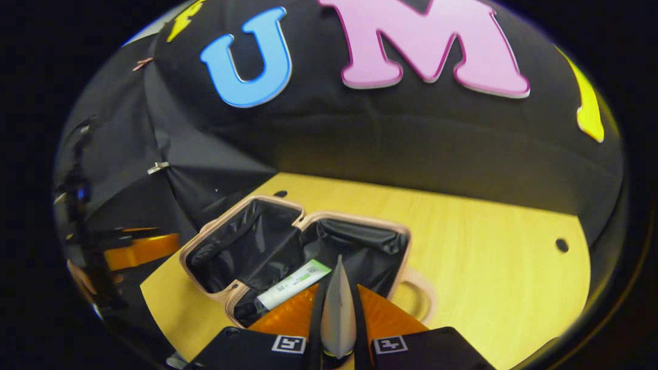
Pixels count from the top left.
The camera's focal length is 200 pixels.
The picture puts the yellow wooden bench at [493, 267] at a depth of 242 mm.
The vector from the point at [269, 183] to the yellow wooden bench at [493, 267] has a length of 768 mm.
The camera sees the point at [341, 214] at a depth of 391 mm.
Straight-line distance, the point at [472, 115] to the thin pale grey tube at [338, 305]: 394 mm.
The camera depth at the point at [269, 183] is 741 mm.
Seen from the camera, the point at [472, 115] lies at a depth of 271 mm.
